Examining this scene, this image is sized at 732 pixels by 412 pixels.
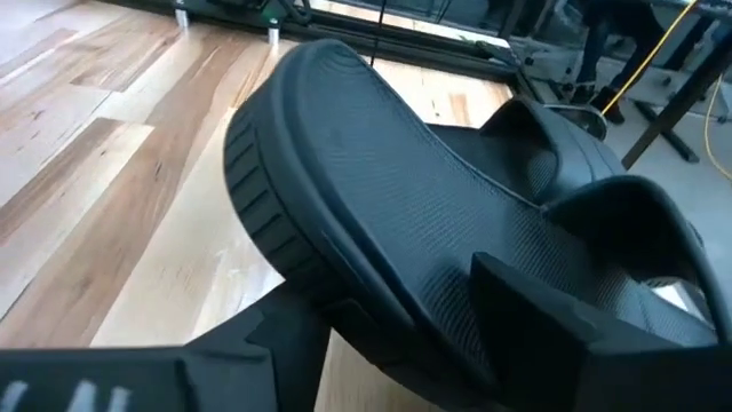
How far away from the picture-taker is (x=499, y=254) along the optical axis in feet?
0.388

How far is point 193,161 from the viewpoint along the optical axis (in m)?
0.279

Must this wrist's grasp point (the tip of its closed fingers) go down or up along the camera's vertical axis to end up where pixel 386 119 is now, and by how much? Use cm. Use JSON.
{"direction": "up", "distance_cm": 4.6}

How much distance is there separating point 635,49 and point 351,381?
3.314 metres

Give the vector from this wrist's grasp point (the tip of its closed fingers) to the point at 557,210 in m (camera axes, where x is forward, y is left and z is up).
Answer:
(0.044, -0.066, 0.017)

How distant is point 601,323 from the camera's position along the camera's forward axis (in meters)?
0.066

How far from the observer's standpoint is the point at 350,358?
0.196m

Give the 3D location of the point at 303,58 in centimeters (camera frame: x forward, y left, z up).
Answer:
(9.8, 1.9, 3.9)

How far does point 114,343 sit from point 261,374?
17.3 centimetres

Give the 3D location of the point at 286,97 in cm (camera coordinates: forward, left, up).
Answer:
(8.4, 2.0, 2.5)

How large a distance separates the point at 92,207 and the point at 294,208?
228mm

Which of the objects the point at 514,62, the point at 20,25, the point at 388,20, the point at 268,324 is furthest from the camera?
the point at 388,20

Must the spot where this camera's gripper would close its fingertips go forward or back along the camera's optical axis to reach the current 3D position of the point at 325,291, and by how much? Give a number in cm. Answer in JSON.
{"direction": "back", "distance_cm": 3.2}

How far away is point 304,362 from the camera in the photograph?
0.244 ft

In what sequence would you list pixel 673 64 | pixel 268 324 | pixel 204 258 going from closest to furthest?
1. pixel 268 324
2. pixel 204 258
3. pixel 673 64

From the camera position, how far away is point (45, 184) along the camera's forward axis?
23.6 centimetres

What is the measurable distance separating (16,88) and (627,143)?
117.79 inches

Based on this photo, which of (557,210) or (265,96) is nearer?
(265,96)

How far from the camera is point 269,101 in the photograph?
81 mm

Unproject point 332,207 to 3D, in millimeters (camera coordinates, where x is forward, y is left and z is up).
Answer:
(73, 8, 0)

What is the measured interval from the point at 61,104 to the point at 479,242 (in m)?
0.348

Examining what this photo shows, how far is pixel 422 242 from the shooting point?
0.096m

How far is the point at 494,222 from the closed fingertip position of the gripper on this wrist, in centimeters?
3.9

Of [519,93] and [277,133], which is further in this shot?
[519,93]

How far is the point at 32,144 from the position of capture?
258mm

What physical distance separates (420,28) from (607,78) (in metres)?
2.947

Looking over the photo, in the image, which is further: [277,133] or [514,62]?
[514,62]
